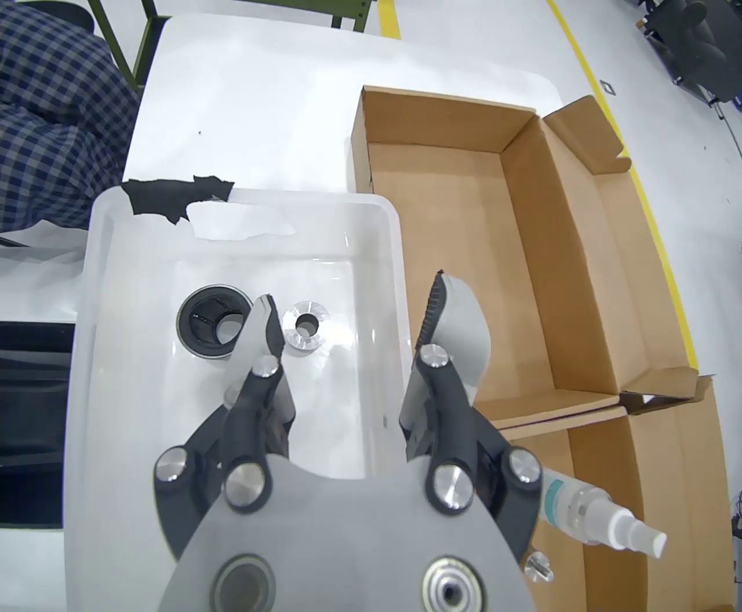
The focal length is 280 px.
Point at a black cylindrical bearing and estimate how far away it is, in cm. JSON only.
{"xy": [210, 328], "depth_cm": 22.7}
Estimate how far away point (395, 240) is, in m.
0.198
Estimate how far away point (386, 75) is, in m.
0.365
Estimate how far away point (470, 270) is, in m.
0.314
